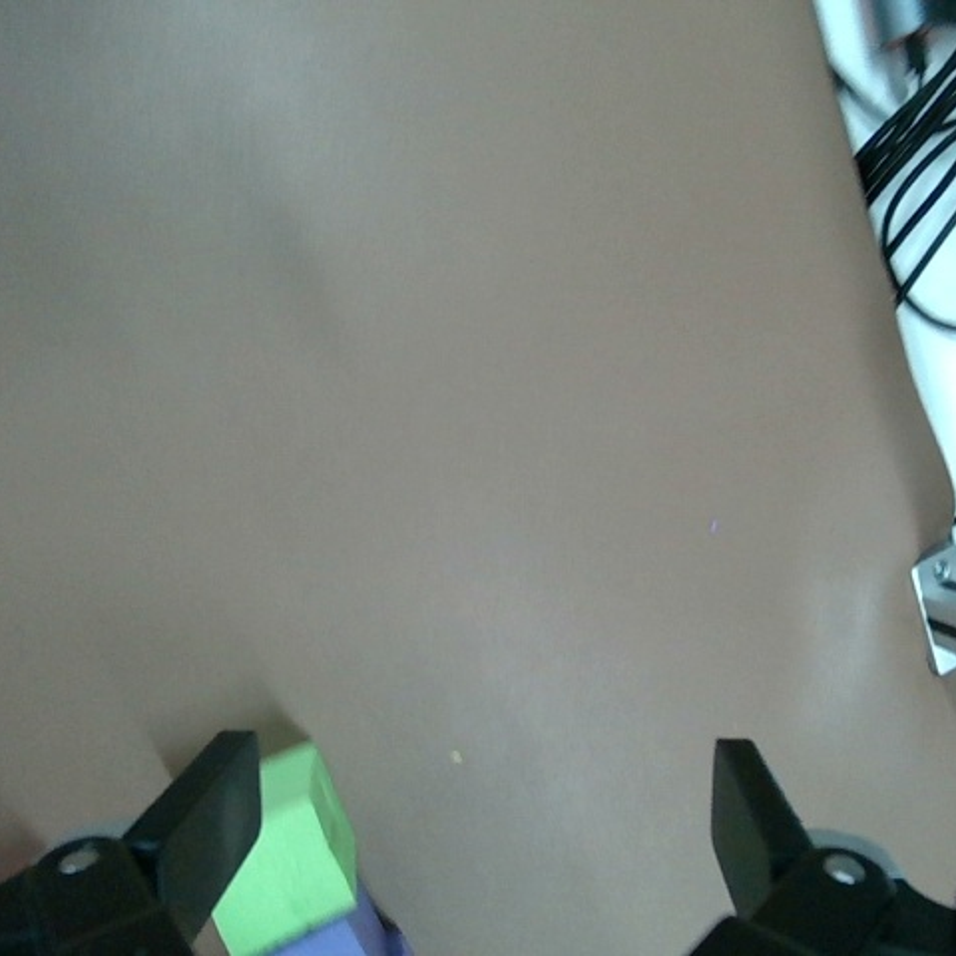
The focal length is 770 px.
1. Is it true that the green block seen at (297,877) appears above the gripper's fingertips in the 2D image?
No.
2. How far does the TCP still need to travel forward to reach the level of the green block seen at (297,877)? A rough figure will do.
Depth-wise, along the approach, the green block seen at (297,877) lies in front of the fingers by 17 cm.
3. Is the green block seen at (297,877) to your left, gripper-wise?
yes
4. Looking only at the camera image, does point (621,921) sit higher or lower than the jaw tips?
Point (621,921) is lower in the camera image.
